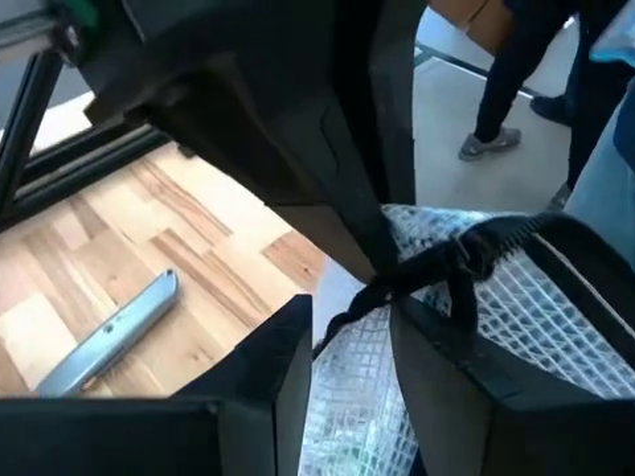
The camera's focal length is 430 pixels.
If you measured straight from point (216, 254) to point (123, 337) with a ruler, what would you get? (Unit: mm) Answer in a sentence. Between point (216, 254) and point (123, 337), the distance is 117 mm.
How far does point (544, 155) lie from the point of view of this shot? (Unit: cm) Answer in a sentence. Point (544, 155) has a depth from the camera of 187.2 cm.
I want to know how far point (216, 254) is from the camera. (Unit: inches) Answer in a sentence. Looking through the camera, point (216, 254) is about 16.9 in away.
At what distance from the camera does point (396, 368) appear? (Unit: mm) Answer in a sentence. The distance from the camera to point (396, 368) is 101 mm.
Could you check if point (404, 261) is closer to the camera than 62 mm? no
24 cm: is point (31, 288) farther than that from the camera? yes
